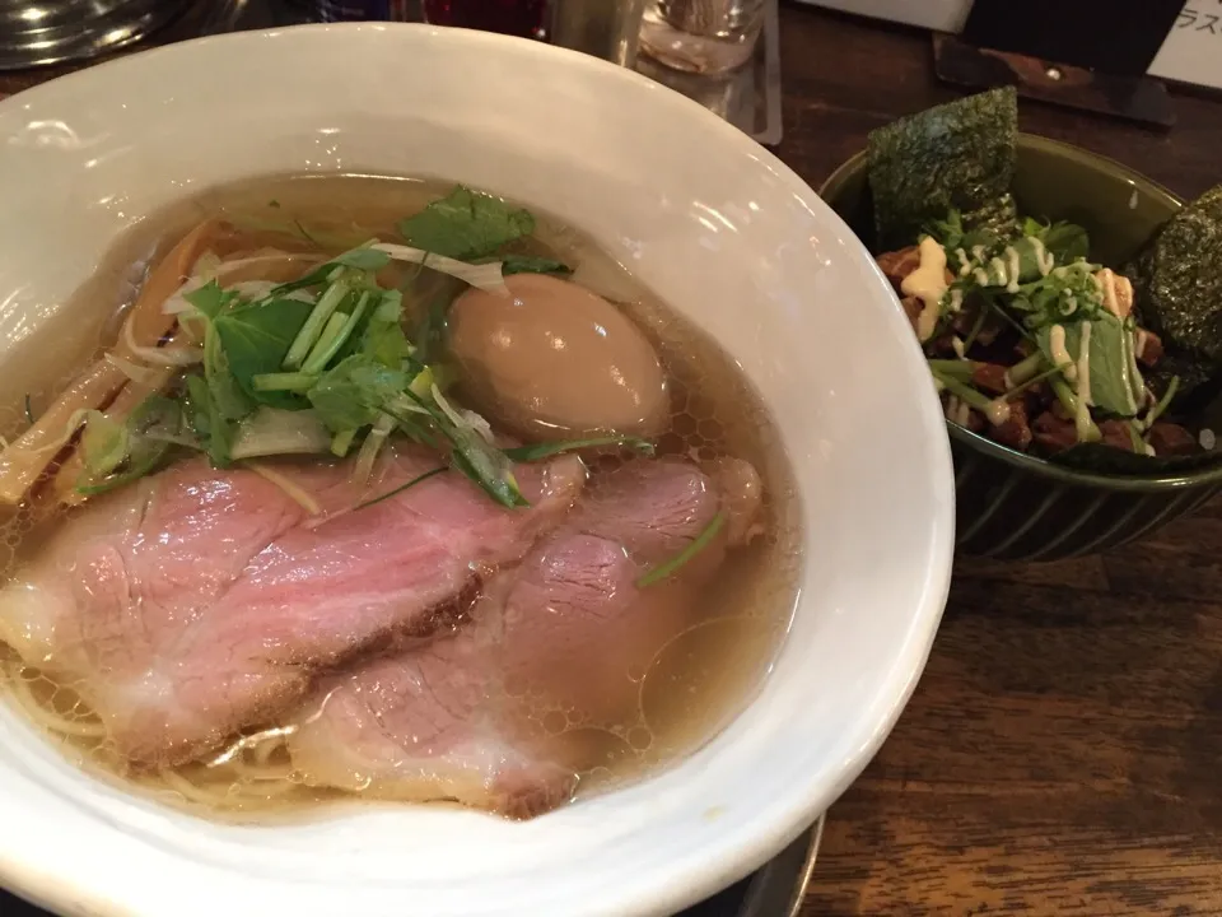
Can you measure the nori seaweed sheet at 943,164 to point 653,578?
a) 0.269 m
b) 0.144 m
b
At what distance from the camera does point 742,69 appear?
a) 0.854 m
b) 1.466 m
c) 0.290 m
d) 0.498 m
d
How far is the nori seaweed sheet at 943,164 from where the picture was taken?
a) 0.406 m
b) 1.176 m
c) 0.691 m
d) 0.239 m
a
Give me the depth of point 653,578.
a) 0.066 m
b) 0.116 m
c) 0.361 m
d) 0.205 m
c
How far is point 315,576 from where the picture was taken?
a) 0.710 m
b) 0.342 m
b
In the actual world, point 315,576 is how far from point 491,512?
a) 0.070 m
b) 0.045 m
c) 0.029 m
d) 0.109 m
b
